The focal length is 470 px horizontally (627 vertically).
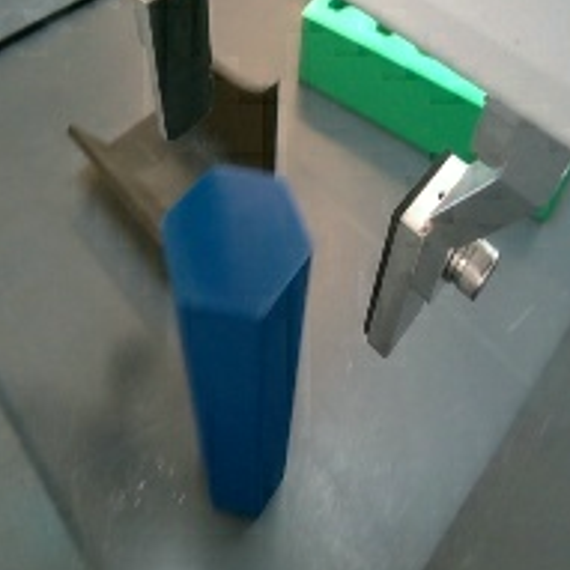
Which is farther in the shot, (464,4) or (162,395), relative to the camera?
(162,395)

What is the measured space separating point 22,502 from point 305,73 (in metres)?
0.34

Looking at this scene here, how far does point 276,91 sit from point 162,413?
176 millimetres

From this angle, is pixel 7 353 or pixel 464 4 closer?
pixel 464 4

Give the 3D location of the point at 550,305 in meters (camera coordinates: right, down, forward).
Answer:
(0.184, 0.011, 0.335)

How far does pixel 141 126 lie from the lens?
389mm

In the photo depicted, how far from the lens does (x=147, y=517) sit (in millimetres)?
252

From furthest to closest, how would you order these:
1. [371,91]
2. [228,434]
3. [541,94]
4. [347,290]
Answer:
[371,91], [347,290], [228,434], [541,94]

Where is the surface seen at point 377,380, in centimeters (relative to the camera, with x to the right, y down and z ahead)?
(5.8, 4.6, 30.0)

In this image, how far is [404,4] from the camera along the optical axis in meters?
0.08

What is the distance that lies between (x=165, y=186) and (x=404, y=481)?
0.764ft

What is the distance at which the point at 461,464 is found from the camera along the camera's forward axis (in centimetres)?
27.8

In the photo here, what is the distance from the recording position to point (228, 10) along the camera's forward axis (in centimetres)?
49.2

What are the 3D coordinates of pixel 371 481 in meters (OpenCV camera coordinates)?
(0.049, 0.085, 0.269)

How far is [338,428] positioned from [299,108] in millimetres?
230

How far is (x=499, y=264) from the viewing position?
0.35m

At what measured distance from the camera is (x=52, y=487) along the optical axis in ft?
0.84

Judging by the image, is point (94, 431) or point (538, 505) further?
point (94, 431)

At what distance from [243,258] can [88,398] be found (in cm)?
18.4

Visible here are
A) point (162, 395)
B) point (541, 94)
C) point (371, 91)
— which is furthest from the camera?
point (371, 91)

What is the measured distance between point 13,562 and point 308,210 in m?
0.26

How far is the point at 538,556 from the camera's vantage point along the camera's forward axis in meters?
0.21

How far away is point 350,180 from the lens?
0.38 meters
